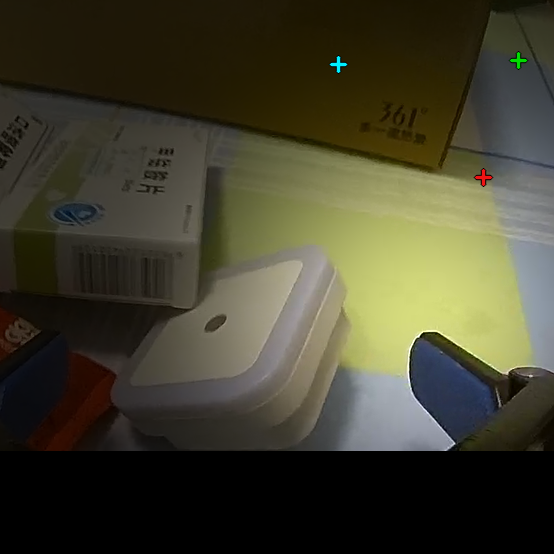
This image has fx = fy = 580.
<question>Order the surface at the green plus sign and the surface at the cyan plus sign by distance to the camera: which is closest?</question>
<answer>the surface at the cyan plus sign</answer>
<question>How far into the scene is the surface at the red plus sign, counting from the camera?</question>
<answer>32.3 centimeters</answer>
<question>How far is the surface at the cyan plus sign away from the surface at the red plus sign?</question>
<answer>10.8 centimeters</answer>
